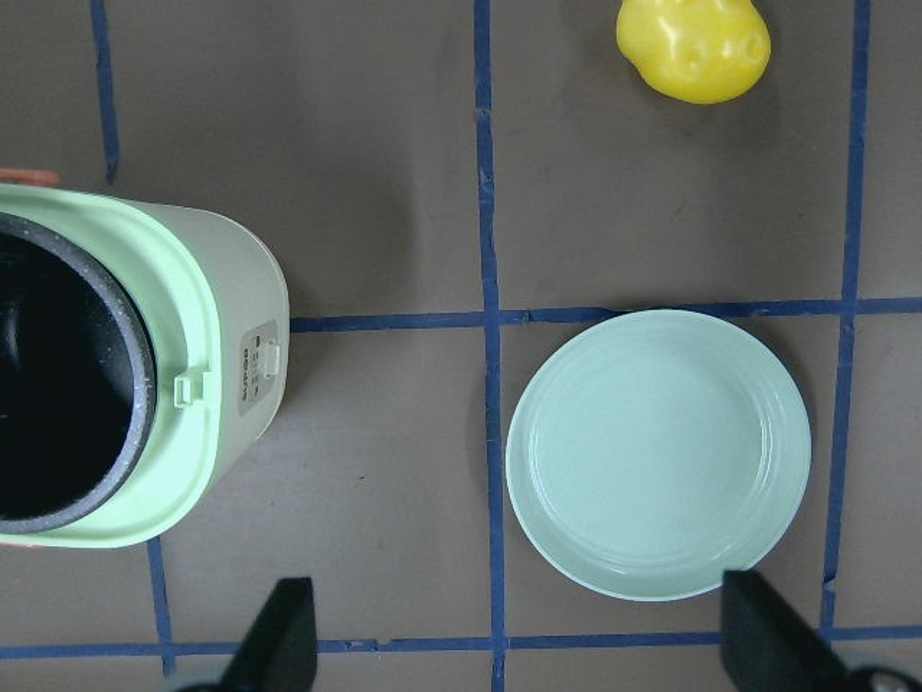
| depth reading for the small latch button | 38.4 cm. |
| the rice cooker depth estimate | 27.1 cm. |
| the green plate width | 20.3 cm. |
